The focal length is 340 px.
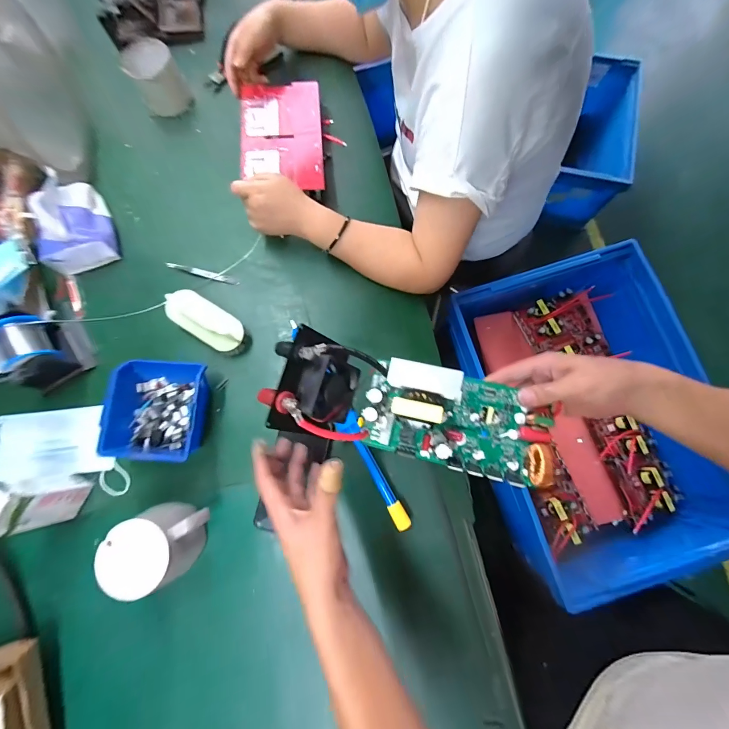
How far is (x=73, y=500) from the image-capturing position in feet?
1.545

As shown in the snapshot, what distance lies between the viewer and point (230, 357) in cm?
52.8

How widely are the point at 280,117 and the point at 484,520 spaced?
2.517 feet

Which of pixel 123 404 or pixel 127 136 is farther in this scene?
pixel 127 136

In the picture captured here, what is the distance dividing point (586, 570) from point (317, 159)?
872mm

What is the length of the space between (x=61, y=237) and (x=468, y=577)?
2.437ft

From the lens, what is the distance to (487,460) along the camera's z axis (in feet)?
1.166

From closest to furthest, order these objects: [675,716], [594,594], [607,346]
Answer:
[675,716]
[594,594]
[607,346]

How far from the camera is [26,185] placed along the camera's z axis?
602 mm

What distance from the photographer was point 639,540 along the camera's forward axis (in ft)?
2.200

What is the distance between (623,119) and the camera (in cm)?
135.0

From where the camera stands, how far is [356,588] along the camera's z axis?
1.507 feet

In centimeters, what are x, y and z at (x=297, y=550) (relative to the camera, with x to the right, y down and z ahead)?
(-6.2, 17.2, 31.9)

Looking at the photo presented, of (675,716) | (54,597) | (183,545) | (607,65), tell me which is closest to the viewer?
(675,716)

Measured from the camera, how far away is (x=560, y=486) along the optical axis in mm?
673

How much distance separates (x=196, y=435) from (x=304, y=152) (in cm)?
46.8

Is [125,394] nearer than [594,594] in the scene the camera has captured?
Yes

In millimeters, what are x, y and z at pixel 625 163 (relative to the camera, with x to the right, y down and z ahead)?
(986, -761, 1302)

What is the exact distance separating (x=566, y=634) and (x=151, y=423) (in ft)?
2.226

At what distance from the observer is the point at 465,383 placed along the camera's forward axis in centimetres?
37.4

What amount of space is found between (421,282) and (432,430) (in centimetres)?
24.5

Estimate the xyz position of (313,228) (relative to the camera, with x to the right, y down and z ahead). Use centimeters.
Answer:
(-7.5, -19.8, 50.3)

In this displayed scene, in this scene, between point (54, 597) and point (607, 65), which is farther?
point (607, 65)
